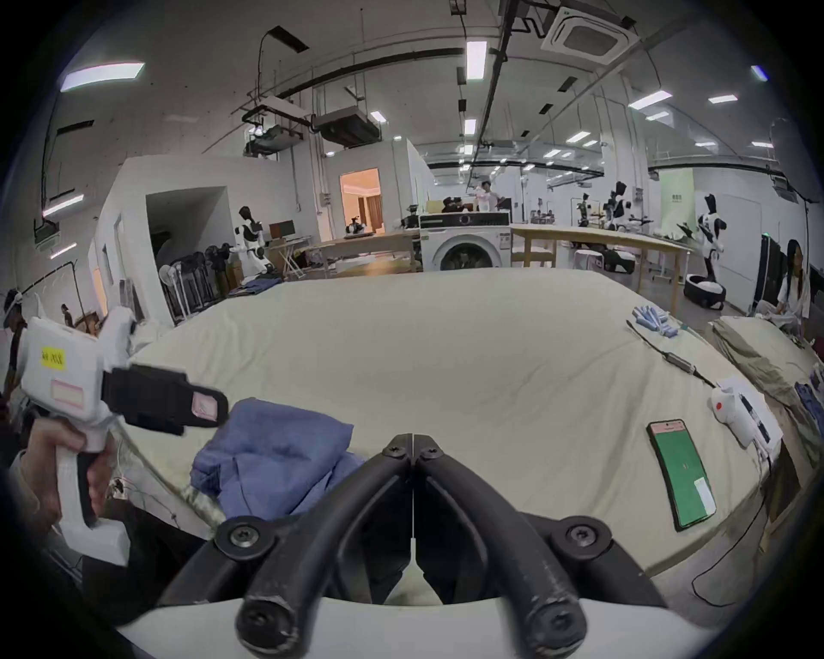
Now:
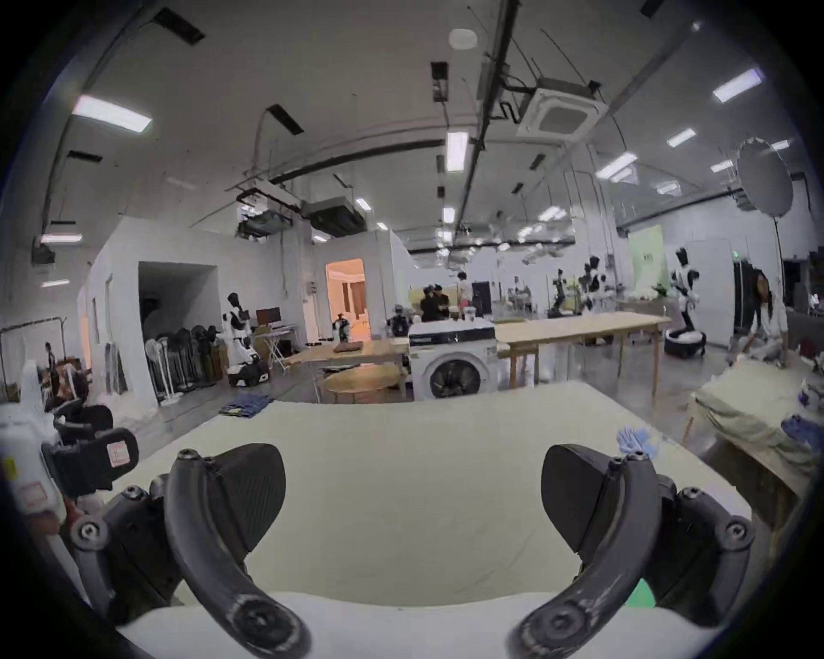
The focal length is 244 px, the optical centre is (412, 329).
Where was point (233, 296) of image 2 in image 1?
[245, 210]
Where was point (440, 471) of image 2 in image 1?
[439, 311]
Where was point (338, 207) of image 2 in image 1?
[350, 116]
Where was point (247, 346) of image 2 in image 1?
[261, 257]
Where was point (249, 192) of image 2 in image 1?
[254, 110]
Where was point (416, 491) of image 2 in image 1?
[410, 324]
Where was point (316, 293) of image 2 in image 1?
[331, 205]
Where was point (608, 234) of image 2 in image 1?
[638, 170]
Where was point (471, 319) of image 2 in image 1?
[484, 207]
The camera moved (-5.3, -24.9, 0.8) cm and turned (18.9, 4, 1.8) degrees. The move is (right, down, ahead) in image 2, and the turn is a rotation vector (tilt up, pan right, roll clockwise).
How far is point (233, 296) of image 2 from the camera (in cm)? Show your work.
Match in image 1: (245, 210)
Lens distortion: too large to triangulate
Depth by eye ~ 326.0 cm
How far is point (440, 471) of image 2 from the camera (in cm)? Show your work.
Match in image 1: (439, 311)
Lens distortion: too large to triangulate
Depth by eye ~ 63.6 cm
